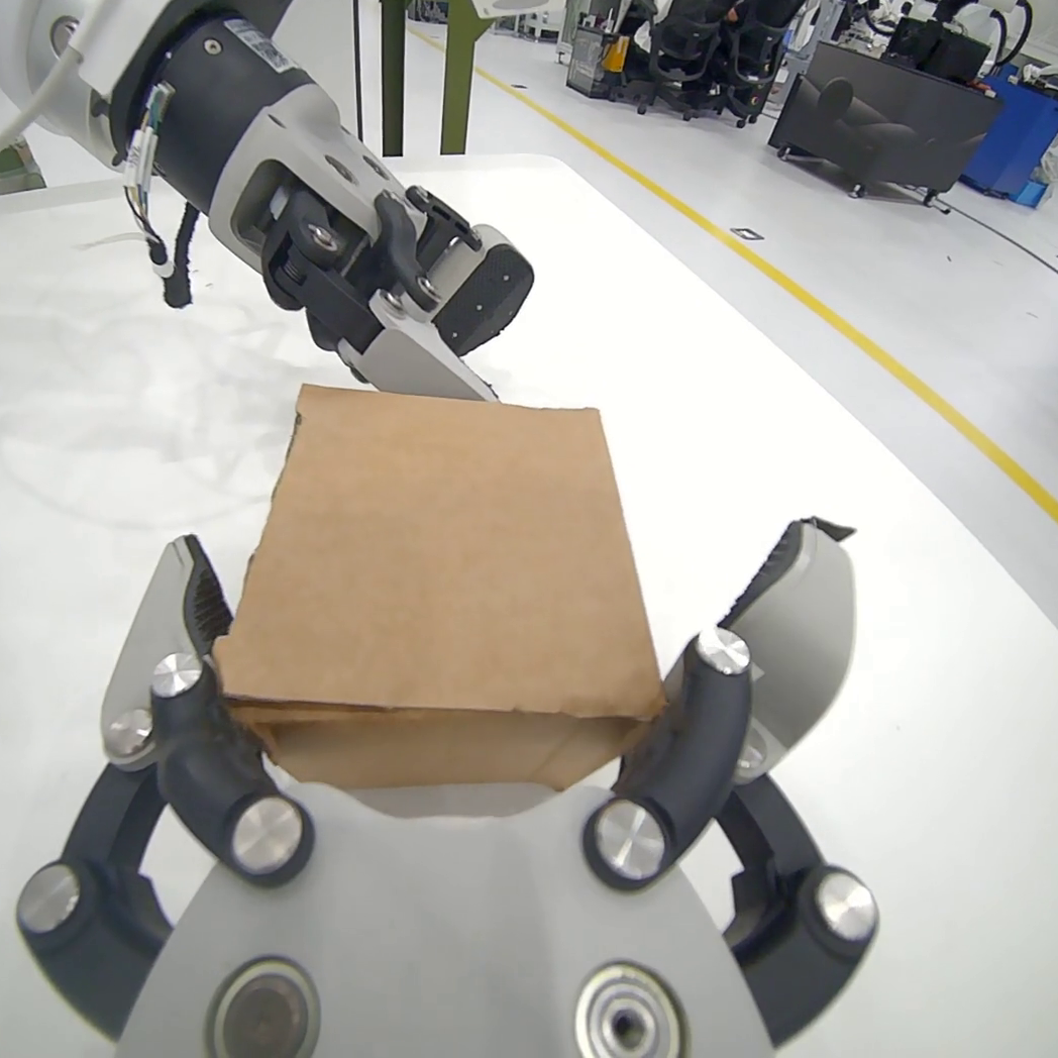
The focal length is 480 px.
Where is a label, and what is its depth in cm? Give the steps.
Position in the image: (245, 30)
Edges: (230, 19), (290, 69)
Apparent size = √((290 − 230)² + (69 − 19)²) = 78 px
Actual size ≈ 2.2 cm
Depth = focal length × actual size ÷ apparent size = 480 × 2.2 ÷ 78 = 13.5 cm
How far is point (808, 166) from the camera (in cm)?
286.4
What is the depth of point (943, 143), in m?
2.40
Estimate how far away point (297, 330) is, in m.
0.28
